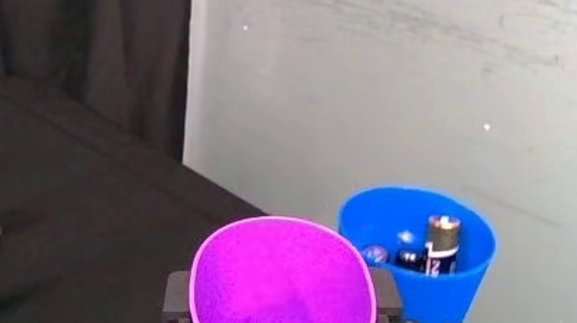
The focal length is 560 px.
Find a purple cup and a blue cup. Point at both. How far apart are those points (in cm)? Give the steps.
Purple cup: pixel (282, 289), depth ≈ 16.9 cm
Blue cup: pixel (387, 216), depth ≈ 25.7 cm
Gap in the image plane ≈ 5.6 cm
Depth gap = 25.7 − 16.9 = 8.8 cm
Distance = √(gap in the image plane² + depth gap²) = √(5.6² + 8.8²) = 10.4 cm
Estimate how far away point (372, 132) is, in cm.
79.0
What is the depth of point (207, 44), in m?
0.986
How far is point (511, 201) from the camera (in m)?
0.674
